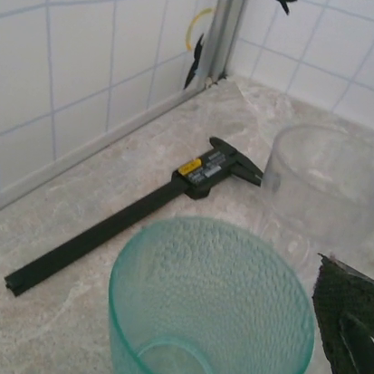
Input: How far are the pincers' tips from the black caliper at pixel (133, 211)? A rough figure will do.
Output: Approx. 19 centimeters
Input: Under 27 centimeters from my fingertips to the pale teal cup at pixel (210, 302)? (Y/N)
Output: Y
